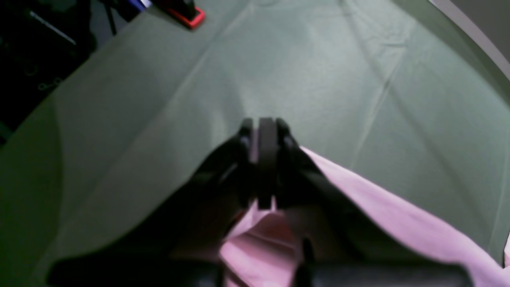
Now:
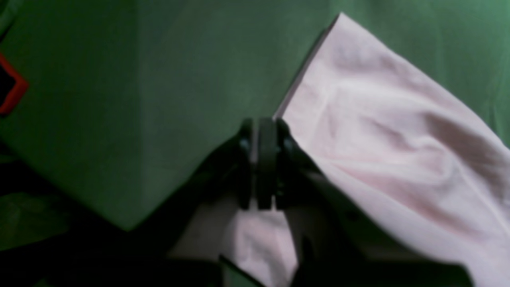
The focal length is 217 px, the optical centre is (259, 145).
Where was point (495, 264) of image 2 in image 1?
out of view
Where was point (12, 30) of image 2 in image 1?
out of view
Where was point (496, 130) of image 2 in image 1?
hidden
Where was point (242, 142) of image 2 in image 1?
on the gripper
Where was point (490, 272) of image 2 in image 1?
out of view
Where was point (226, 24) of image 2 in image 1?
[130, 193]
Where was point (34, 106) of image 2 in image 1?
out of view
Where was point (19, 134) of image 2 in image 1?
out of view
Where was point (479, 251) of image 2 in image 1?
out of view
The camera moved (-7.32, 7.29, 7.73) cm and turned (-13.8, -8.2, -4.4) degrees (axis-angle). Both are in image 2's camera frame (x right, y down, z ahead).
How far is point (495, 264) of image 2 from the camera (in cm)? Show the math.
In image 1: out of view, so can't triangulate
Depth by eye ≈ 16.3 cm
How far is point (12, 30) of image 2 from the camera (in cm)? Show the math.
In image 1: out of view, so can't triangulate
Depth by eye ≈ 14.6 cm
